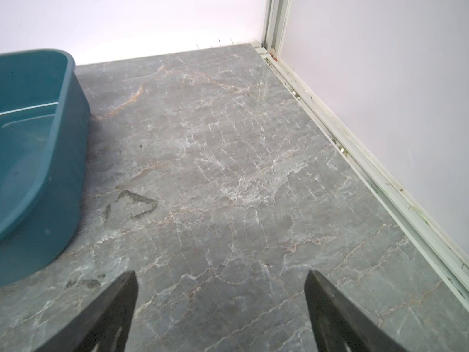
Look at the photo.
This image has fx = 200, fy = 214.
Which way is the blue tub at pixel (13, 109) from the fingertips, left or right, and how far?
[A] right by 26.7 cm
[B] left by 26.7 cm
B
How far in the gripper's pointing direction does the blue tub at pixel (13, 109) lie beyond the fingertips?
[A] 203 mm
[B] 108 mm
A
